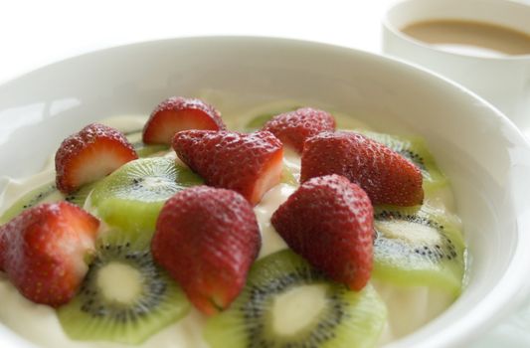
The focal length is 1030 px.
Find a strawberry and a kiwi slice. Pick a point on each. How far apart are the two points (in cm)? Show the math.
Strawberry: pixel (207, 244), depth ≈ 27.6 cm
Kiwi slice: pixel (122, 294), depth ≈ 29.0 cm
Difference in the image plane ≈ 2.9 cm
Depth difference = 29.0 − 27.6 = 1.4 cm
Distance = √(difference in the image plane² + depth difference²) = √(2.9² + 1.4²) = 3.2 cm
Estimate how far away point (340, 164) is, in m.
0.319
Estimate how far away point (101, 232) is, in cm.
30.7
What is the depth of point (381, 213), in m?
0.326
